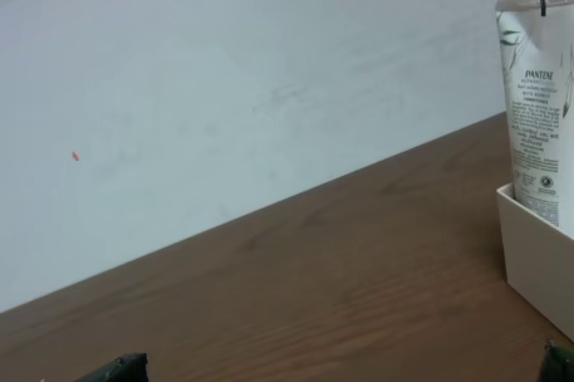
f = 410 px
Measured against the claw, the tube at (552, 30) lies right.
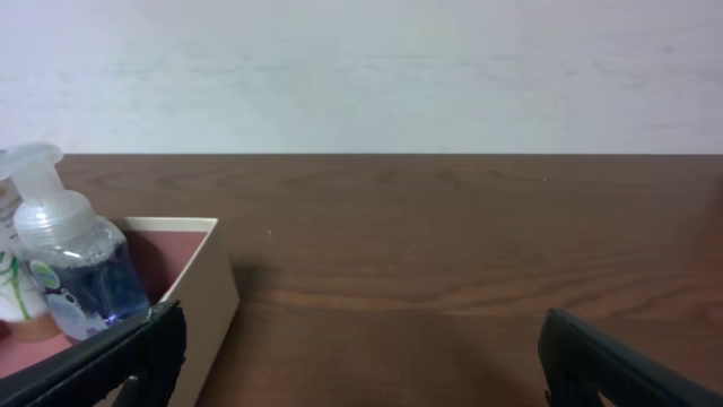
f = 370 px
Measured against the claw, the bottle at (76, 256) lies left.
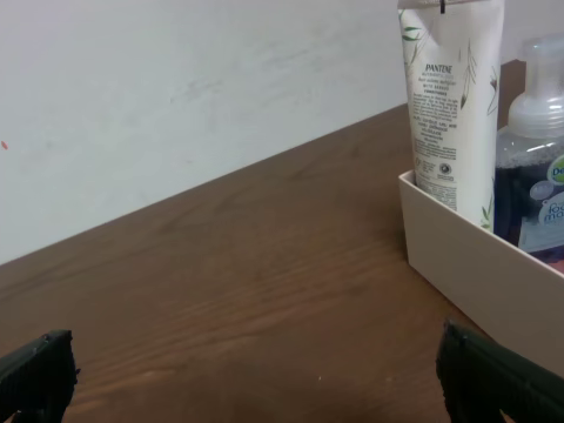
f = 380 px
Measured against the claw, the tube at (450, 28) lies right.
